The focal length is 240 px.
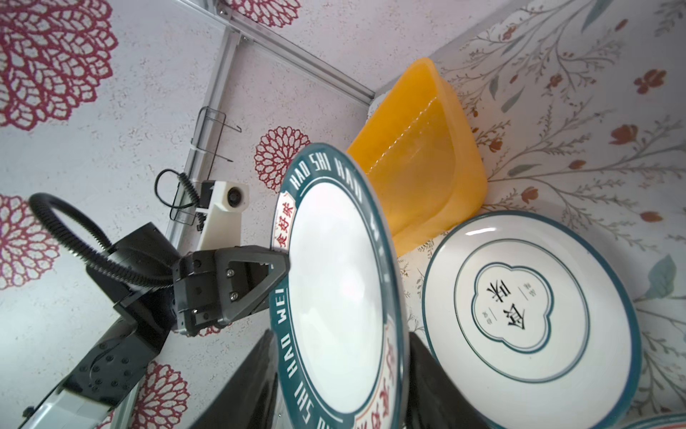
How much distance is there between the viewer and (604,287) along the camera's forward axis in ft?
0.559

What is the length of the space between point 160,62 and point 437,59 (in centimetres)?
57.3

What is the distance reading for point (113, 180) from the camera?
19.85 inches

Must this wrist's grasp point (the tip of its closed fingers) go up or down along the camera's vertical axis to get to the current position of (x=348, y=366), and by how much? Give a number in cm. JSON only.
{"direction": "down", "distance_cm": 3.0}

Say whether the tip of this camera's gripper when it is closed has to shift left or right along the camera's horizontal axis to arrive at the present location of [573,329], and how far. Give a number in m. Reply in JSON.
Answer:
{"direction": "right", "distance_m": 0.181}

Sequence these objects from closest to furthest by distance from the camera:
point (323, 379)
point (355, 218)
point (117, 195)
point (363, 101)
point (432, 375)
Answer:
1. point (432, 375)
2. point (355, 218)
3. point (323, 379)
4. point (117, 195)
5. point (363, 101)

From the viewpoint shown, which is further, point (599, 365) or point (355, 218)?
point (599, 365)

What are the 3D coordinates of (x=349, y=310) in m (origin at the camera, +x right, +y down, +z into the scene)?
(0.005, 0.055, 0.138)

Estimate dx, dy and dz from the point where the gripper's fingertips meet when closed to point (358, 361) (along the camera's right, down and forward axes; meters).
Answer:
(0.010, 0.022, 0.028)

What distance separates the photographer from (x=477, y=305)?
0.256m

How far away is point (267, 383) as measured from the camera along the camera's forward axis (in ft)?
0.267

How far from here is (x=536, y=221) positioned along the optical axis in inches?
8.49

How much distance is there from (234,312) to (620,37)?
40.9cm

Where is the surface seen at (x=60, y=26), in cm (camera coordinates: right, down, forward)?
(-53.2, -32.3, 45.4)

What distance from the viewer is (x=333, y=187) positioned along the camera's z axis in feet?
0.440

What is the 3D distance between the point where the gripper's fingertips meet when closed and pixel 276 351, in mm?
25

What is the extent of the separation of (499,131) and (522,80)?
0.190 ft

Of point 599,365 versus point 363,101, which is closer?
point 599,365

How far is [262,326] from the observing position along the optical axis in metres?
0.654

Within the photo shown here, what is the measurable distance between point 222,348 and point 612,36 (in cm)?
83.7

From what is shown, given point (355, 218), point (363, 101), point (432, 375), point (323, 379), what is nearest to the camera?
point (432, 375)

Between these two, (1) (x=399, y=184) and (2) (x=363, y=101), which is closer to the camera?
(1) (x=399, y=184)

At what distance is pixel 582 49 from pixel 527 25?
0.284 feet

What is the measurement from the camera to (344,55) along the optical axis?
574 millimetres

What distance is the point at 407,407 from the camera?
77mm

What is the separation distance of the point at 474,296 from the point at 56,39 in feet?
2.660

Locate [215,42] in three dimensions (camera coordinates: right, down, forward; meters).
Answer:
(-0.289, -0.356, 0.550)
